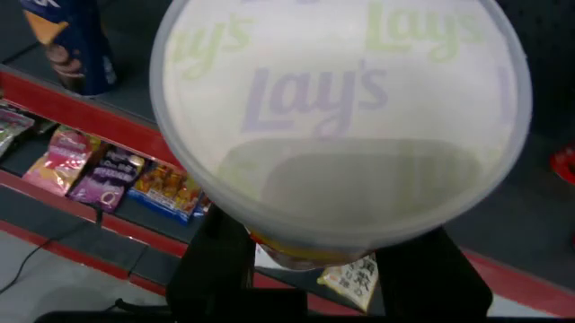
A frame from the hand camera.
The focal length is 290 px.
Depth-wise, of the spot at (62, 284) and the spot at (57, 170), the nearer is the spot at (57, 170).
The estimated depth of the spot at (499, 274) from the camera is 0.37 meters.
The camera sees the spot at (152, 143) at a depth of 0.36 meters.
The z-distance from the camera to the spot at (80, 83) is 0.35 meters.
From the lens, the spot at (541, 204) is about 0.43 meters away.
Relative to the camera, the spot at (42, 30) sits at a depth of 0.29 meters.
